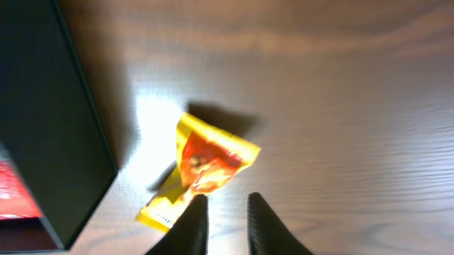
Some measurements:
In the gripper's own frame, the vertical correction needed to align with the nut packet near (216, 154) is 22 millimeters down.
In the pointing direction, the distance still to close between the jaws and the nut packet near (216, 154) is 79 millimeters.
